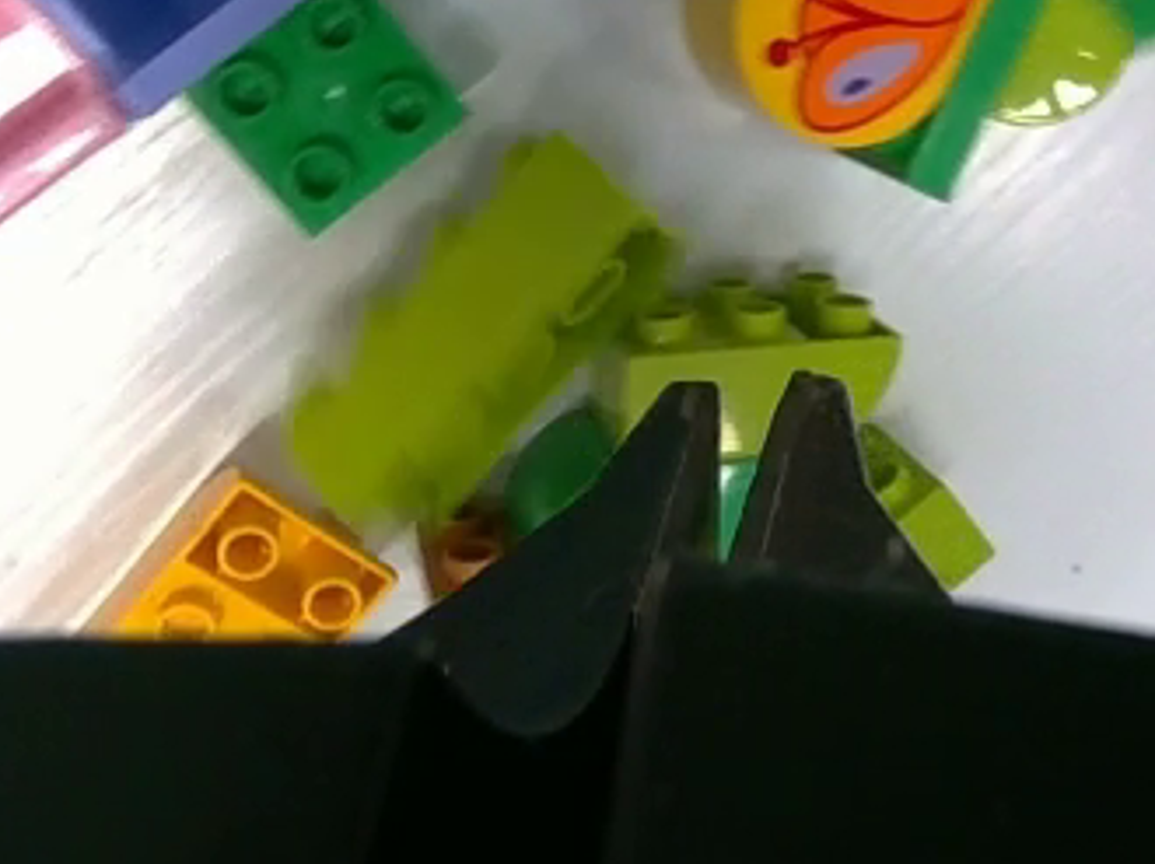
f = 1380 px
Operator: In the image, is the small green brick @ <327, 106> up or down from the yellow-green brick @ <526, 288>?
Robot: up
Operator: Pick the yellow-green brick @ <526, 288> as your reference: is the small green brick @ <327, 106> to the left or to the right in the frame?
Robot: left
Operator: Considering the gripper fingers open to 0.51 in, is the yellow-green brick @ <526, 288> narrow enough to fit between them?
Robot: no
